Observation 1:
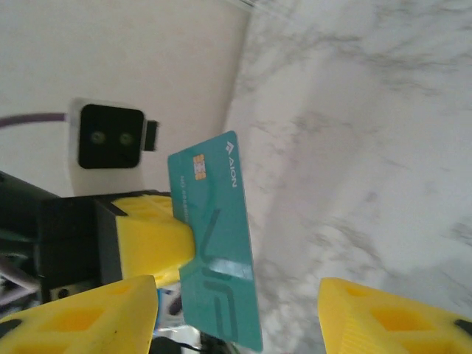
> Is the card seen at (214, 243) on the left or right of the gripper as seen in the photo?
left
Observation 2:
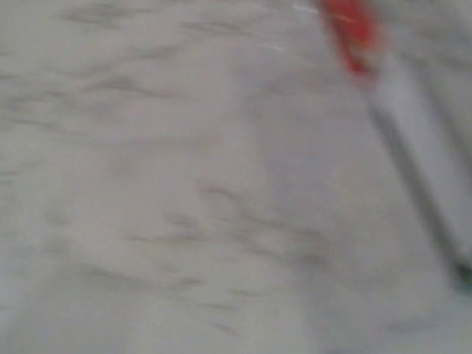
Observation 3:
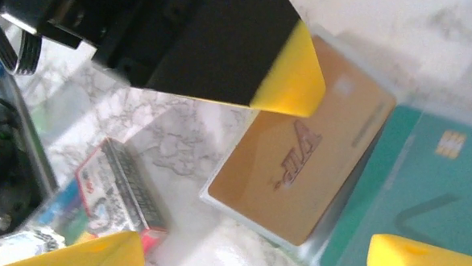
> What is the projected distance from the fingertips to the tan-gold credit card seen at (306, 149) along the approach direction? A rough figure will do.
approximately 6 cm
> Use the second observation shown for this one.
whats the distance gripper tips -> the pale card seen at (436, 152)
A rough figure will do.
approximately 15 cm
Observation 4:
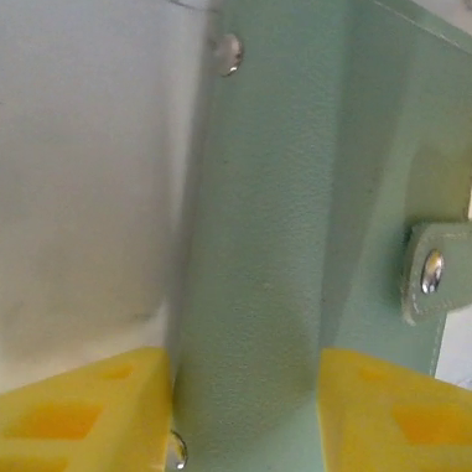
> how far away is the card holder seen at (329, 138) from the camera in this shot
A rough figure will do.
approximately 8 cm
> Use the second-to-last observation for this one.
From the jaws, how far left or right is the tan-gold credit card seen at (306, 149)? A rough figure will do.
right 2 cm
